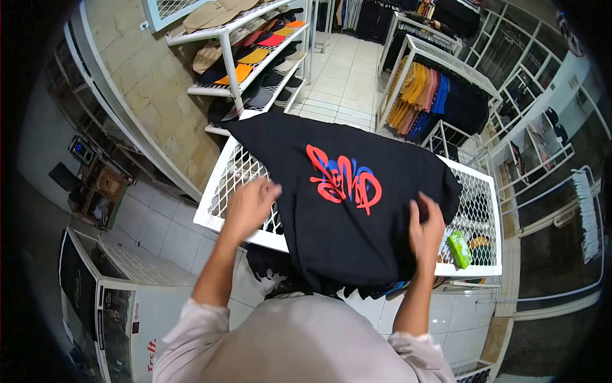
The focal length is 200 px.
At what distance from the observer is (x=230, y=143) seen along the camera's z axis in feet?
1.733

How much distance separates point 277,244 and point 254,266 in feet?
1.221

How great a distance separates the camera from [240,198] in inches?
13.76

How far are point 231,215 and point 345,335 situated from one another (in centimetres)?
29.0

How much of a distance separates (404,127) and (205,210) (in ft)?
6.077

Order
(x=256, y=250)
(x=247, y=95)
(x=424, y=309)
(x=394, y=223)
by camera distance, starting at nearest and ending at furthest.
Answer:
(x=424, y=309) < (x=394, y=223) < (x=256, y=250) < (x=247, y=95)

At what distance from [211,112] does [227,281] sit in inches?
32.11

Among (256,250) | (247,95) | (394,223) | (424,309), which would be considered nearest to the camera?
(424,309)

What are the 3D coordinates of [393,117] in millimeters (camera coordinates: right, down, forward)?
(734, -701, 1701)

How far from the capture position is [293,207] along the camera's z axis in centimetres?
44.1

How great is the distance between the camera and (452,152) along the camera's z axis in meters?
1.377

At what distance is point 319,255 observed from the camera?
1.363ft

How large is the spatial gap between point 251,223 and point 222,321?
0.740 ft

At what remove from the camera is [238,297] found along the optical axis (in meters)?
1.234

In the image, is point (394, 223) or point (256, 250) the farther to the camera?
point (256, 250)

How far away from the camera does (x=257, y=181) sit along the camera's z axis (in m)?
0.378

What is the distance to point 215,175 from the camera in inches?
18.96

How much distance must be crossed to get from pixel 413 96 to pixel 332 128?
3.918ft

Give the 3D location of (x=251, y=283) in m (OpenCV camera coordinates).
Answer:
(-0.503, 0.712, 1.328)

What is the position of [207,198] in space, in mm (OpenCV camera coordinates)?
(-284, 23, 455)

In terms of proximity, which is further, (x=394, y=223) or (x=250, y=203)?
(x=394, y=223)

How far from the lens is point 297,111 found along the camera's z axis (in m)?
1.984
